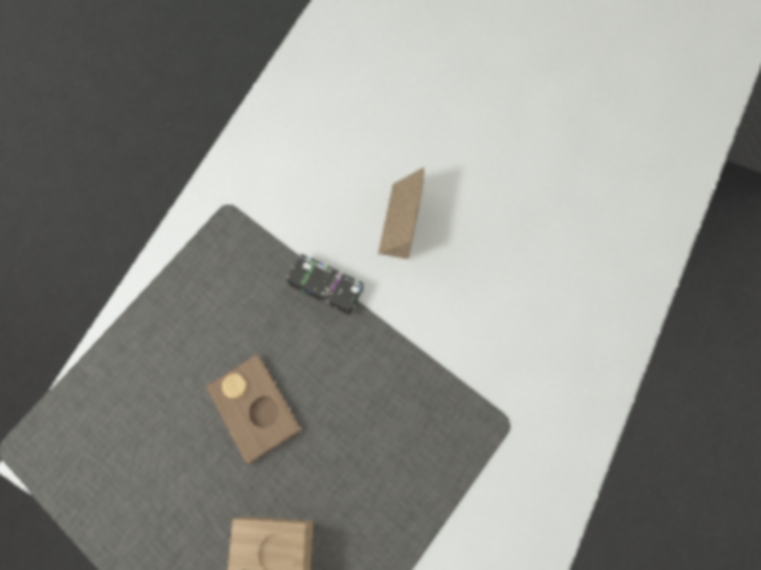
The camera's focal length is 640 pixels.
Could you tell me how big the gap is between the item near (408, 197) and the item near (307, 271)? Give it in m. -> around 0.044 m
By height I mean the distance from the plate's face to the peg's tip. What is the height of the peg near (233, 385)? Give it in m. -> around 0.008 m
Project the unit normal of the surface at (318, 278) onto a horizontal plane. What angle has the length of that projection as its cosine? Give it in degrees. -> around 90°
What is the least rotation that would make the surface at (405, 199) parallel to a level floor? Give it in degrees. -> around 58°
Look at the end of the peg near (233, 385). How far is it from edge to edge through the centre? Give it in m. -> around 0.024 m
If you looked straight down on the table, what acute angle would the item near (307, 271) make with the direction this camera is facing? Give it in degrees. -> around 60°
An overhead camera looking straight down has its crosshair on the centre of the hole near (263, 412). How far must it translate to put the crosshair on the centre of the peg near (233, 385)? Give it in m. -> around 0.042 m
